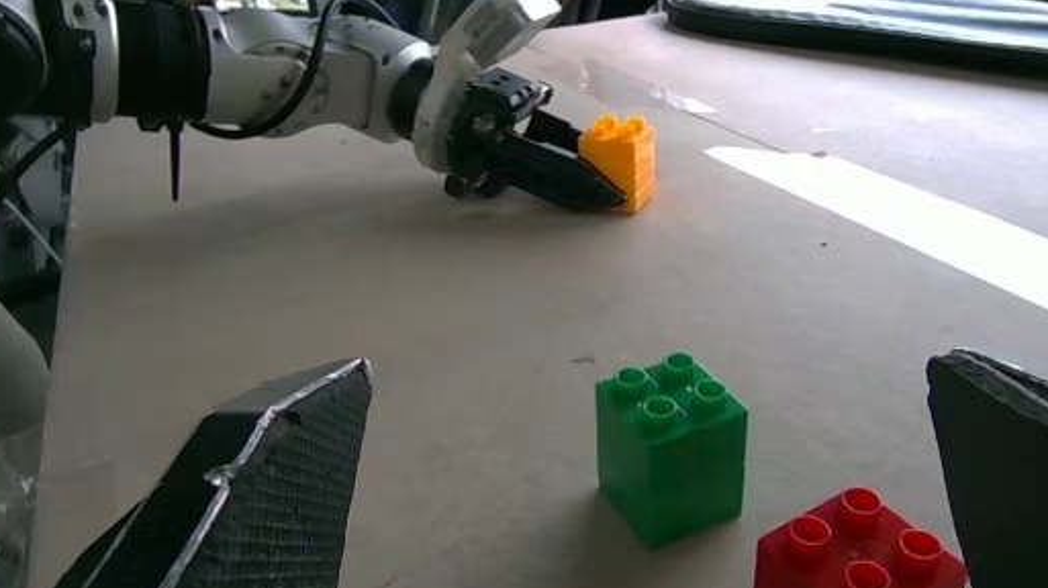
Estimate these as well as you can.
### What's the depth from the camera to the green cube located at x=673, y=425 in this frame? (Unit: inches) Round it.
8 in or so.

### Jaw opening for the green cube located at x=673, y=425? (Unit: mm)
Just about 41 mm.

